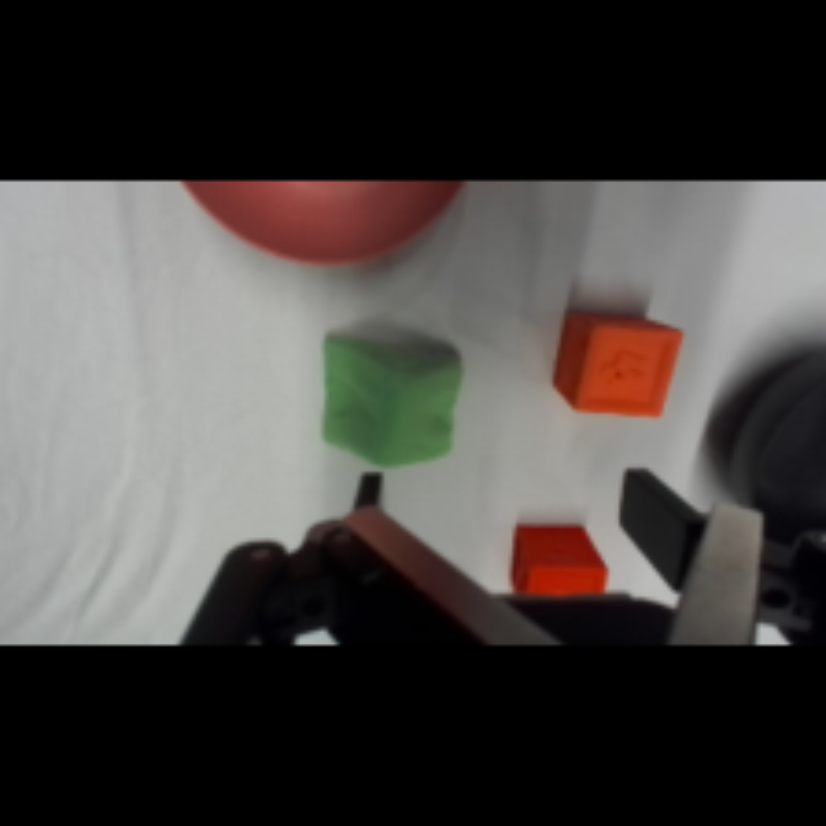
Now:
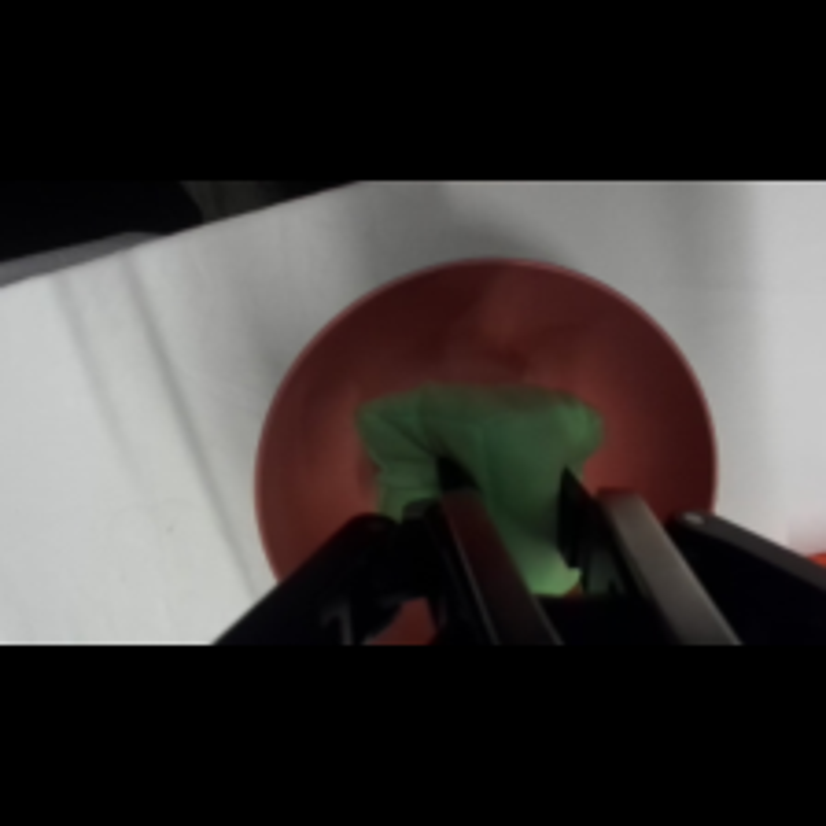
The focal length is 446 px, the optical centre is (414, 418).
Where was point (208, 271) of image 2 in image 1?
out of view
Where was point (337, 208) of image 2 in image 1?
out of view
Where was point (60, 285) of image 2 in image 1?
out of view
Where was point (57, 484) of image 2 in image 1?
out of view
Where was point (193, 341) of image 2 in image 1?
out of view
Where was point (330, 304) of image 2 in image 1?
out of view
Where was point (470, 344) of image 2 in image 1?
out of view
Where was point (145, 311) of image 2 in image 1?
out of view
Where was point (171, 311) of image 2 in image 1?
out of view
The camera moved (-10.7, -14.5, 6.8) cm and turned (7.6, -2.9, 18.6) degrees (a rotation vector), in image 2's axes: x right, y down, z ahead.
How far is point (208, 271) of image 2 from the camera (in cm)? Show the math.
In image 1: out of view, so can't triangulate
Estimated depth ≈ 20.4 cm
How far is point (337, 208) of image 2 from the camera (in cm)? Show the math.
In image 1: out of view, so can't triangulate
Estimated depth ≈ 20.1 cm
